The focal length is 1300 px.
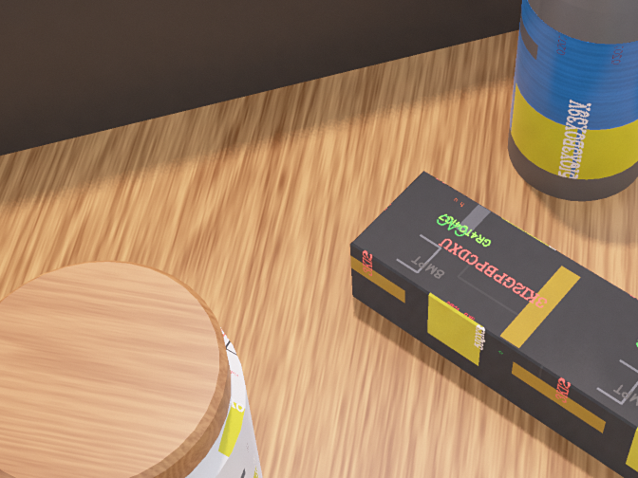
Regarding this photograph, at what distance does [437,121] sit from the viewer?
58.1 cm

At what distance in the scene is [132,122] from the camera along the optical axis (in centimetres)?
58.8

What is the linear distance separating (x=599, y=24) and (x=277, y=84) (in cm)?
17.6

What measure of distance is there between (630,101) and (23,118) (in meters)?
0.258

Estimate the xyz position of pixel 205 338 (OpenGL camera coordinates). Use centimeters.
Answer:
(-3.2, -2.8, -36.0)

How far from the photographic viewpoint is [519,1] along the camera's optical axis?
59.7 centimetres

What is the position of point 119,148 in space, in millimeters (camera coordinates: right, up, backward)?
(-89, 41, -580)

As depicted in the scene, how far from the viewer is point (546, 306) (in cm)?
47.5

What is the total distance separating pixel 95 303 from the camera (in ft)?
1.212

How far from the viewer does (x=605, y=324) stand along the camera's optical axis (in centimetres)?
46.9

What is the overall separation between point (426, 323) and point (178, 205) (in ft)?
0.421

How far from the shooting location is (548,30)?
484mm

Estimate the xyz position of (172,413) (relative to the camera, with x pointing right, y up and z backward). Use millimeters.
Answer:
(-39, -47, -347)

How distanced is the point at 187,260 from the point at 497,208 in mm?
133

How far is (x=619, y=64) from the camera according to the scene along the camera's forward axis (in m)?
0.484

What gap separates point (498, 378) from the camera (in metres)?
0.488
